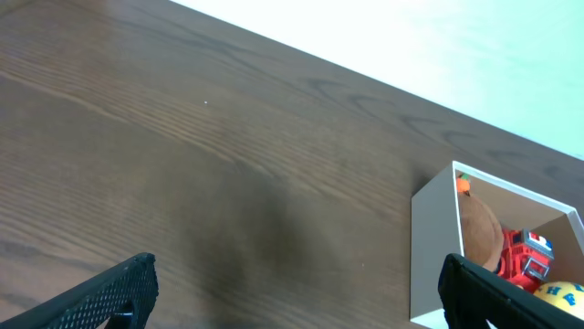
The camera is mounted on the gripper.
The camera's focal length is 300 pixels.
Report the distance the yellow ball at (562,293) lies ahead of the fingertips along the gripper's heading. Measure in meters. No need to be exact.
Approximately 0.16 m.
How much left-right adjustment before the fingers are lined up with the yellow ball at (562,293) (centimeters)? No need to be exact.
29 cm right.
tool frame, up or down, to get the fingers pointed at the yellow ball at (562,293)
Down.
